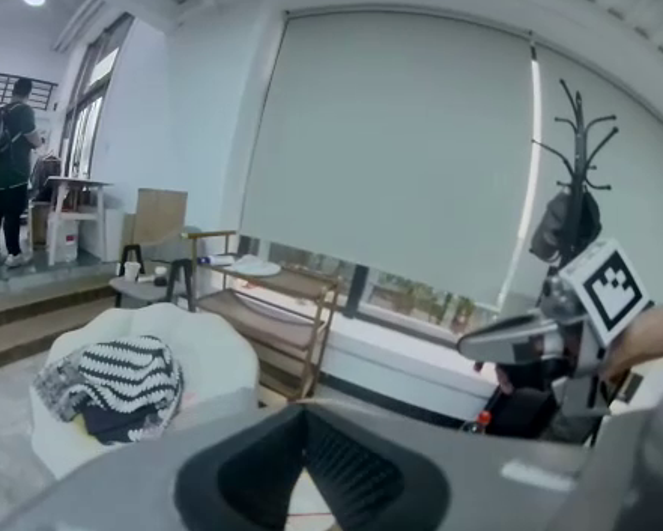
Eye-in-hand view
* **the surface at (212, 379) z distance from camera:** 0.7m
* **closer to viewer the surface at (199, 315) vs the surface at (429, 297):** the surface at (199, 315)
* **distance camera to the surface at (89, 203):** 1.3m
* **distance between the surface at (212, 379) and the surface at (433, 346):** 1.2m
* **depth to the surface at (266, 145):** 1.4m
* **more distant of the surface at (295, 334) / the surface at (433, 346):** the surface at (433, 346)
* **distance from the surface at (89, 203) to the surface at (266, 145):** 1.7m
